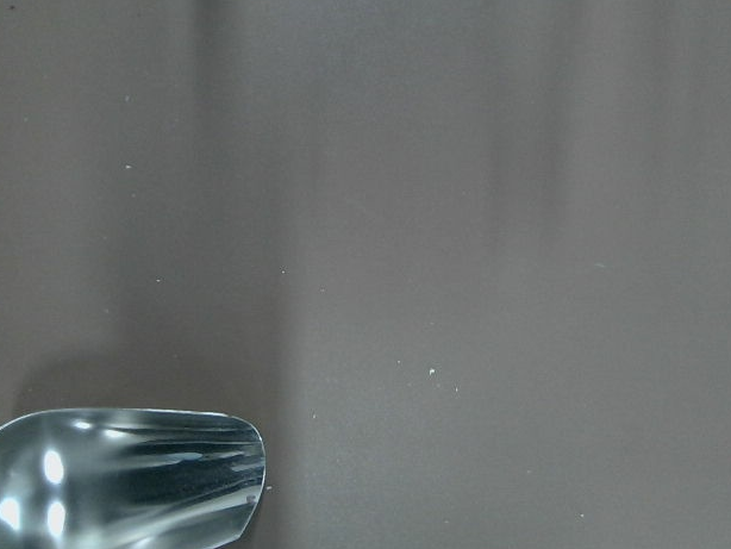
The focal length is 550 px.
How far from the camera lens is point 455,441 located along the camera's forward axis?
0.314 m

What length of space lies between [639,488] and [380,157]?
0.240 metres

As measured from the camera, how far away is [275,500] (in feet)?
1.041

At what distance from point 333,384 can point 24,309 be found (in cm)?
17.9

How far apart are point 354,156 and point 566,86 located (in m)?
0.121

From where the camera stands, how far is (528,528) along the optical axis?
31.7 cm

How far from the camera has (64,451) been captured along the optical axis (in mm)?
293

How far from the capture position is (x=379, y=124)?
0.300 meters

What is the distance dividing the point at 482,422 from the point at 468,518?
57 mm

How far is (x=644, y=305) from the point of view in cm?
30.7

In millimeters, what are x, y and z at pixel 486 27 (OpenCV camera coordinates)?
(65, -133, 296)

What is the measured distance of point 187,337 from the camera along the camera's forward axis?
1.018ft

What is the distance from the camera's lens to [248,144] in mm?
302

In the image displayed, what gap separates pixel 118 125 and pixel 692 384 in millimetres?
351

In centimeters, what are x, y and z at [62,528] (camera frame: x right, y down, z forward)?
(-16.1, 13.5, 29.2)

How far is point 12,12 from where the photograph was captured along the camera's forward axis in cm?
29.7

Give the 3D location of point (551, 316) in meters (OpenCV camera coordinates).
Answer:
(0.104, 0.023, 0.308)

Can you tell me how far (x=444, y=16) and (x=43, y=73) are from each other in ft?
0.722
